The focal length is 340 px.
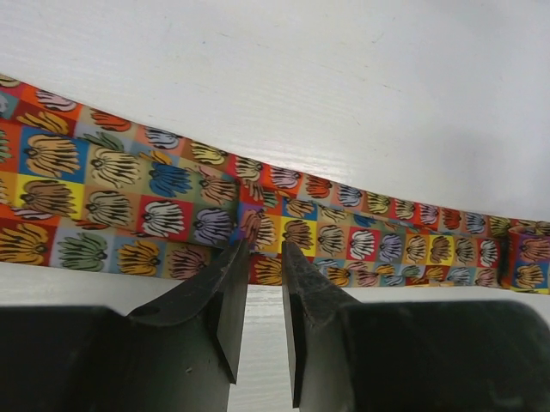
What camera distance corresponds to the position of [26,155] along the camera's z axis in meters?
0.13

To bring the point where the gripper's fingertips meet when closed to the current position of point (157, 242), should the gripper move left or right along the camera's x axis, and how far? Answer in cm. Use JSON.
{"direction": "left", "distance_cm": 5.0}

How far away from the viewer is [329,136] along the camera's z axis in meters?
0.20

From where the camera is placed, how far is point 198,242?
16.2 cm

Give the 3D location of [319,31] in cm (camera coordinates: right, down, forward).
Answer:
(2.5, -10.6, 19.7)

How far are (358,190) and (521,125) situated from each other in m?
0.18

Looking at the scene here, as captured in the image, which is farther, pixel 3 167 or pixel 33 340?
pixel 3 167

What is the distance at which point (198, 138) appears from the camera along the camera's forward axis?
170mm

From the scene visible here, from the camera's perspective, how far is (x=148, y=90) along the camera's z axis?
159mm

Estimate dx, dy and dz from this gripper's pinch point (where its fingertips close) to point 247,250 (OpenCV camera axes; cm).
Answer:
(-0.9, 0.3, 1.1)

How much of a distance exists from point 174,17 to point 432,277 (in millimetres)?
224

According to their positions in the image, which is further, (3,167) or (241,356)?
(241,356)

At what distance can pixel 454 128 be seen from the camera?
0.25 m

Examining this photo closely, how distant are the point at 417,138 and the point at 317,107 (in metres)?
0.08

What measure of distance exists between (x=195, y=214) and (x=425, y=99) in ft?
0.59

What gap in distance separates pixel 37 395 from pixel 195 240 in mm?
134

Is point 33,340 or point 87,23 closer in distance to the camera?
point 33,340

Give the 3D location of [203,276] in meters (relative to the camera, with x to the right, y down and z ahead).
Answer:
(-0.022, 0.020, 0.100)

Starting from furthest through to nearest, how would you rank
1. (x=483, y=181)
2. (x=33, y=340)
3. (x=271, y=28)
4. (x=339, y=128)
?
1. (x=483, y=181)
2. (x=339, y=128)
3. (x=271, y=28)
4. (x=33, y=340)

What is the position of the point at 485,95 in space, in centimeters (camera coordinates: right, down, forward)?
(16.4, -9.1, 26.2)

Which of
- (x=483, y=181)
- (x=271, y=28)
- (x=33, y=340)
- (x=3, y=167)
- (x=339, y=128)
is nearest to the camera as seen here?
(x=33, y=340)

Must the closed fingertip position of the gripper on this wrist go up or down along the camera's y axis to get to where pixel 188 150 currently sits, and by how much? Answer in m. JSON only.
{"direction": "up", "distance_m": 0.046}

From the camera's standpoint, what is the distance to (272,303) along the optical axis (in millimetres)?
192

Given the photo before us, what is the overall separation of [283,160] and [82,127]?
10.0 centimetres

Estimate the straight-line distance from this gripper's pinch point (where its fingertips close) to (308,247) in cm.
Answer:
4.4

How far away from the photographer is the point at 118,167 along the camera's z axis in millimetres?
147

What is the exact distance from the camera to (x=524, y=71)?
0.926 ft
